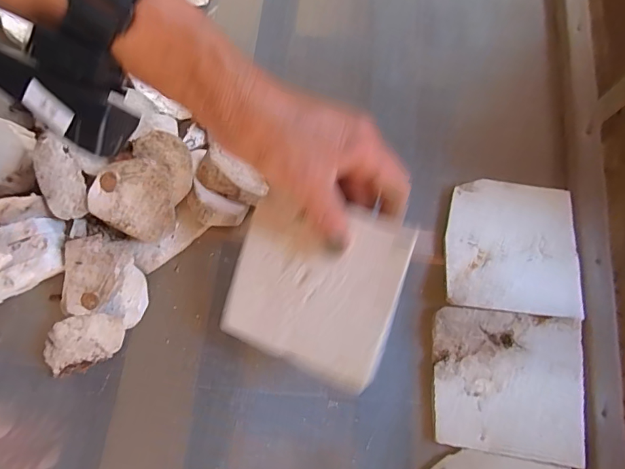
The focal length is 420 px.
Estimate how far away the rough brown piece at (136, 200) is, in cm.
32.3
